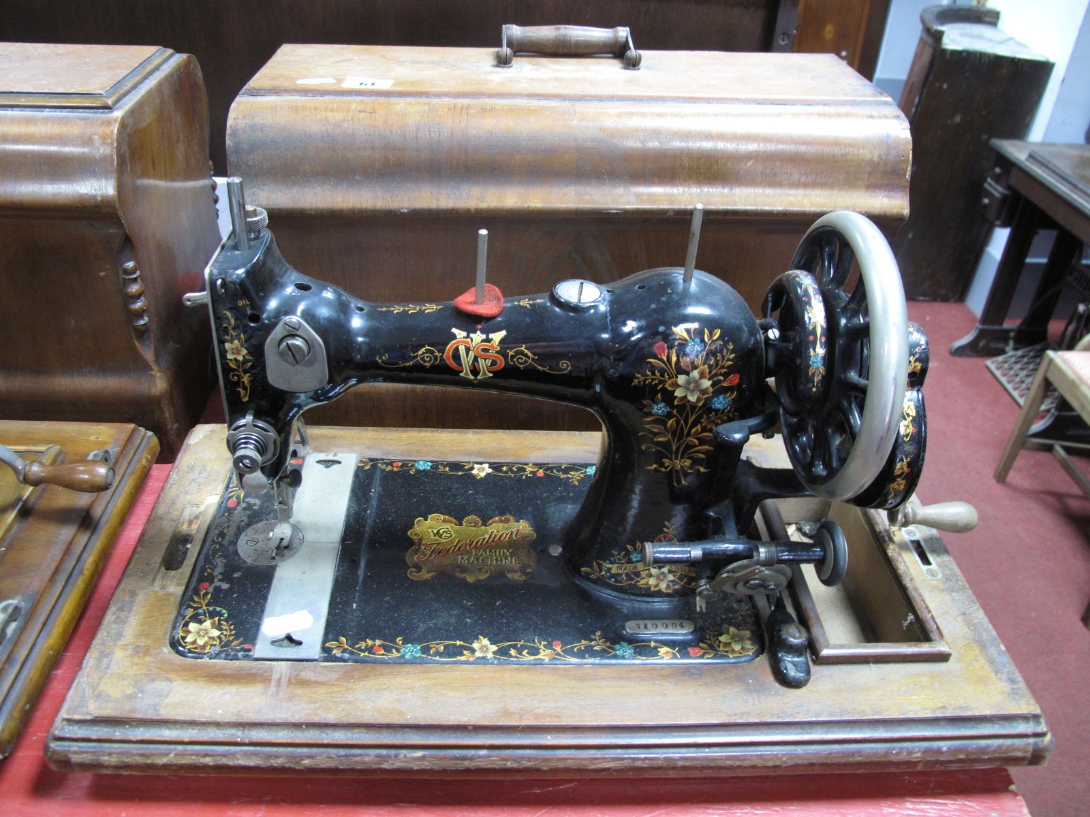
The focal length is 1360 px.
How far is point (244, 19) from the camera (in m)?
1.190
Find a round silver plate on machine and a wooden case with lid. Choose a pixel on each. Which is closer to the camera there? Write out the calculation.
Round silver plate on machine: pixel (270, 542), depth: about 81.3 cm
Wooden case with lid: pixel (550, 175), depth: about 92.3 cm
Compare the depths: 81.3 < 92.3
Closer to the camera: round silver plate on machine
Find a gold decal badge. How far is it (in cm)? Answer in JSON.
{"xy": [471, 548], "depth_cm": 82.8}
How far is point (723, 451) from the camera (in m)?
0.751
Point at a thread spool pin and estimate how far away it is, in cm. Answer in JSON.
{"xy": [692, 246], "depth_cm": 71.9}
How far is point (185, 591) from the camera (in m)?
0.784
